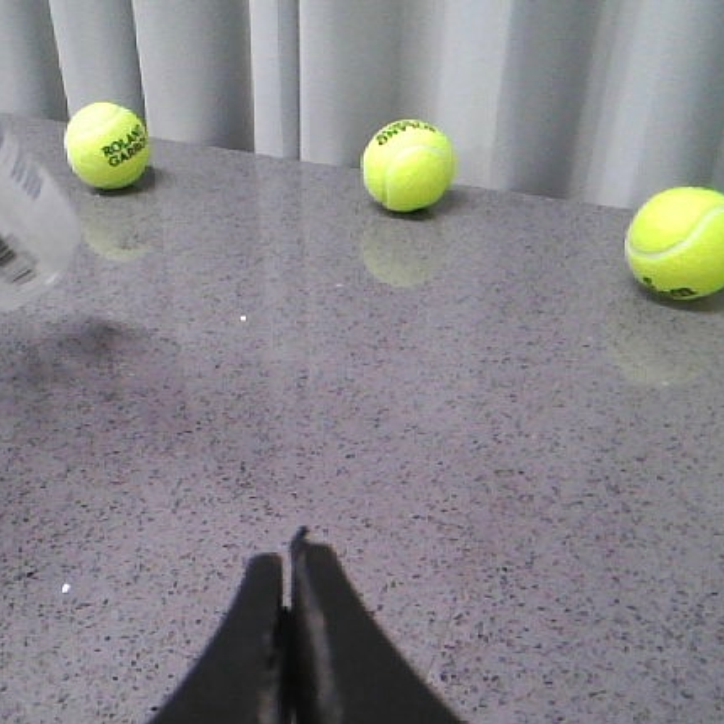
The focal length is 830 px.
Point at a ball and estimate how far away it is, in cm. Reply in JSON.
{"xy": [689, 236], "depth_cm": 48.3}
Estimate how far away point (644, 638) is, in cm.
31.3
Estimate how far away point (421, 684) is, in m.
0.08
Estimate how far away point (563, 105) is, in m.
0.65
